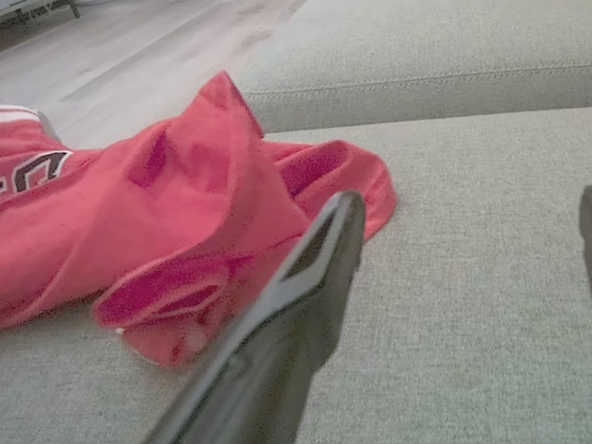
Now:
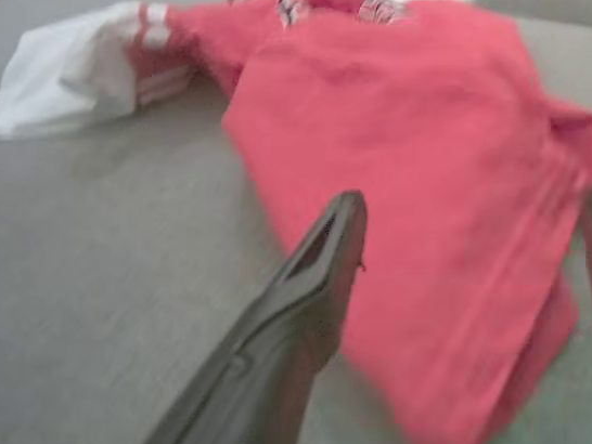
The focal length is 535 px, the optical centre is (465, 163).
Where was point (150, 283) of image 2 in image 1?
out of view
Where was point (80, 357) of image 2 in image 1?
out of view
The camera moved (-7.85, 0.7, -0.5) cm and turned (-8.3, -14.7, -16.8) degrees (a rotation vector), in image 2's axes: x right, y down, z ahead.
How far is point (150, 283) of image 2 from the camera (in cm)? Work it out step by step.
Same point in image 1: out of view, so can't triangulate
Depth ≈ 20.2 cm
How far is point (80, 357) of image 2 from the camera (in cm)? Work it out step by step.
Same point in image 1: out of view, so can't triangulate
Depth ≈ 18.1 cm
